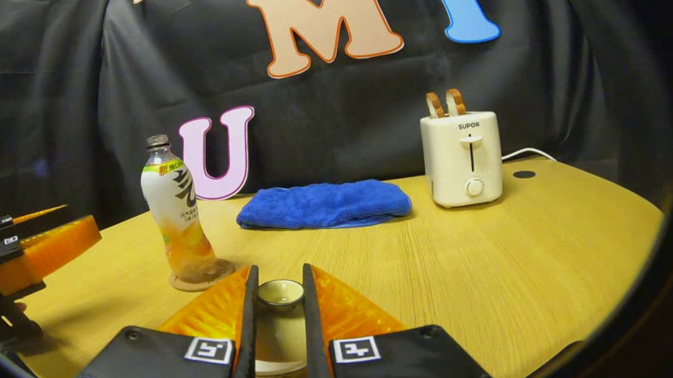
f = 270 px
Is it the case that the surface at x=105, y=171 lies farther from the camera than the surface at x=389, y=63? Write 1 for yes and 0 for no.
1
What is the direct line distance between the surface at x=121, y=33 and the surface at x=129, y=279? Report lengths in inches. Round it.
46
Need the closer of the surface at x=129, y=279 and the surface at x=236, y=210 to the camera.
surface at x=129, y=279
